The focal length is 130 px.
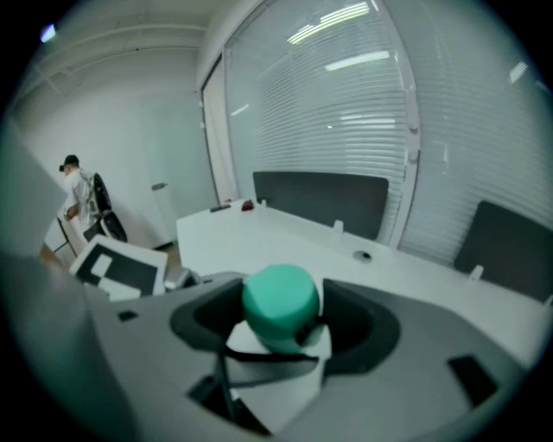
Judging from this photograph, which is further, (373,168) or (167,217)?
(167,217)

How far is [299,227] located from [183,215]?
6.446ft

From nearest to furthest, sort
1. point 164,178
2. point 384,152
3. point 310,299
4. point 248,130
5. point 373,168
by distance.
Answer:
point 310,299 < point 384,152 < point 373,168 < point 248,130 < point 164,178

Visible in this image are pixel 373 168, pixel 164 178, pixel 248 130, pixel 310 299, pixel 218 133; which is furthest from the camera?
pixel 218 133

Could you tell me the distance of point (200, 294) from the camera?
5.5cm

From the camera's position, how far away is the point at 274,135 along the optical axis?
68.4 centimetres

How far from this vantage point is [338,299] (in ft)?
0.21

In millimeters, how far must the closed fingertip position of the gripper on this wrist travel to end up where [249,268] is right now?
332

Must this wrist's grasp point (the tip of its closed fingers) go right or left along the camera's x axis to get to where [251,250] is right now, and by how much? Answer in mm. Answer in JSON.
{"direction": "left", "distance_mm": 99}

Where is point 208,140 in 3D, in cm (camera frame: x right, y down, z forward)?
(-116.6, -126.8, 181.6)

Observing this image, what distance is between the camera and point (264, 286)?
0.08m

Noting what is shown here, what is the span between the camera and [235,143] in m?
1.02

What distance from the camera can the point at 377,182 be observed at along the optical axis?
36.8 centimetres

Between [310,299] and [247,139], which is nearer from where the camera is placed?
[310,299]

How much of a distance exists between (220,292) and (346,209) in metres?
0.53

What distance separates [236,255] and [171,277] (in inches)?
16.29

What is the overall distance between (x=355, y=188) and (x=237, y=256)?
1.668ft

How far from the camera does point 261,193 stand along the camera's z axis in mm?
910

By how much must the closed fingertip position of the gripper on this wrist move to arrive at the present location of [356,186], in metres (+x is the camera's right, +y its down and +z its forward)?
(0.290, -0.162, 0.321)

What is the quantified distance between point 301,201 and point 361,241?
33.6 cm

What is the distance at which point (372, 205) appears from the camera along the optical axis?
1.330ft

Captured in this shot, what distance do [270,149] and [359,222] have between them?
0.64 m

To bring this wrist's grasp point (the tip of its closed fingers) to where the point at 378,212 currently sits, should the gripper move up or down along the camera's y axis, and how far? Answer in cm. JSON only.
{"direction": "up", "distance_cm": 6.7}

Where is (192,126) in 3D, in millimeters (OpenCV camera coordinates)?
(-1291, -1344, 1487)

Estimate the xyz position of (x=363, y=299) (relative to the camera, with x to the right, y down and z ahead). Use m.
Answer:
(0.041, 0.040, 0.050)

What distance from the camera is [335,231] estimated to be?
549 mm

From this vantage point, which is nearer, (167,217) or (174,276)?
(174,276)
